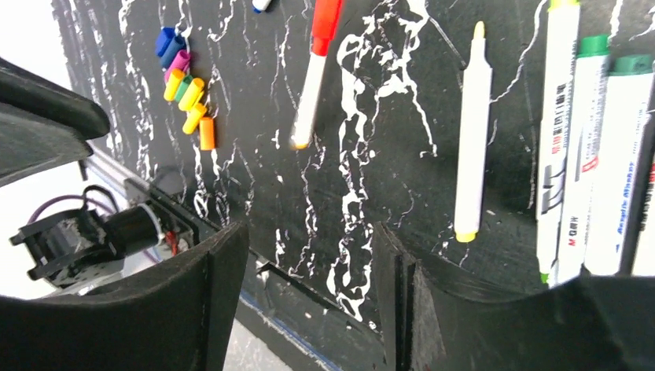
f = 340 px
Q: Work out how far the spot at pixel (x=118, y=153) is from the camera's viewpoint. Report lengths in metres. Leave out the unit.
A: 0.53
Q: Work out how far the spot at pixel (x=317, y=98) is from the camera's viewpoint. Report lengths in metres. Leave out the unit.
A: 0.23
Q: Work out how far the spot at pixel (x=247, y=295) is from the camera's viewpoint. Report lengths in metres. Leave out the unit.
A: 0.40
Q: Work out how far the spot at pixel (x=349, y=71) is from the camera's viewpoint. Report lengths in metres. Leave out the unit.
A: 0.22
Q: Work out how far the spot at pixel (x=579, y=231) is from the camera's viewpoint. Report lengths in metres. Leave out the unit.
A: 0.15
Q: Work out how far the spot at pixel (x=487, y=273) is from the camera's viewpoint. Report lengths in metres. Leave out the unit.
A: 0.20
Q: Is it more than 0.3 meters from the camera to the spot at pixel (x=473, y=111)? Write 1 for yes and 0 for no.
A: 0
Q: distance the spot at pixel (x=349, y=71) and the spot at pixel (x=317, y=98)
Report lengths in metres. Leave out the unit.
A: 0.03
